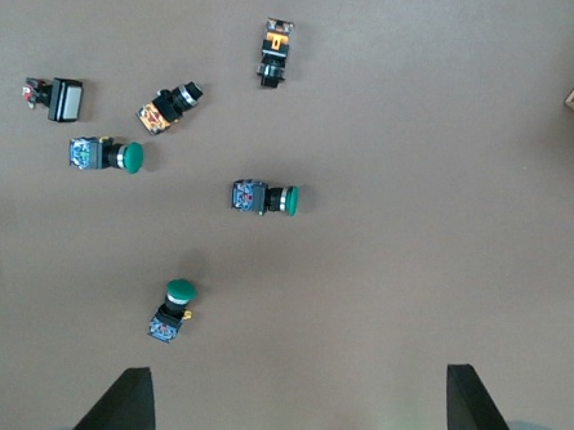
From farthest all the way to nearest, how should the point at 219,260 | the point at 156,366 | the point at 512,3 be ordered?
the point at 156,366 → the point at 219,260 → the point at 512,3

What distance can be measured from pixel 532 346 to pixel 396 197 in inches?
11.29

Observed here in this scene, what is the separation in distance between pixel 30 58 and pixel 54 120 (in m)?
0.085

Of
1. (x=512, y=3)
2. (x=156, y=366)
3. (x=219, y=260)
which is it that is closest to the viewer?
(x=512, y=3)

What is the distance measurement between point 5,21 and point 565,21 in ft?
2.177

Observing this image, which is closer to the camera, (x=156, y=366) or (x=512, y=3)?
(x=512, y=3)

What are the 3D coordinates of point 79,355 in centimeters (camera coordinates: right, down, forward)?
(-28.2, 19.2, 71.7)

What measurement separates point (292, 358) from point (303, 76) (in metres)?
0.377

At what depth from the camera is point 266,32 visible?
1.923 ft

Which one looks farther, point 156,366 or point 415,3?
point 156,366

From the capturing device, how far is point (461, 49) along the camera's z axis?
1.878ft

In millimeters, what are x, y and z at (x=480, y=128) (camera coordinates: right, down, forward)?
(239, -108, 594)

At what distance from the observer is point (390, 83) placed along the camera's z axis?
589 mm

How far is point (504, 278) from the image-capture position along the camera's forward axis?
2.106 ft

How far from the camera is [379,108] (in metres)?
0.598

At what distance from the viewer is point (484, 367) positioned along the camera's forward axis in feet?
2.221

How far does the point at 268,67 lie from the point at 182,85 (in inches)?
4.16

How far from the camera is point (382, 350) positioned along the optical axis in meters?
0.682

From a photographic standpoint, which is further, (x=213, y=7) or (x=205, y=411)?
(x=205, y=411)

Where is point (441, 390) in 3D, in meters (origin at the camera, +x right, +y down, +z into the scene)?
(0.217, 0.247, 0.691)

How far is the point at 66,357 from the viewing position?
2.360ft

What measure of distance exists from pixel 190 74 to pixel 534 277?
20.19 inches

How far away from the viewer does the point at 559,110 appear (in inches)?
22.85
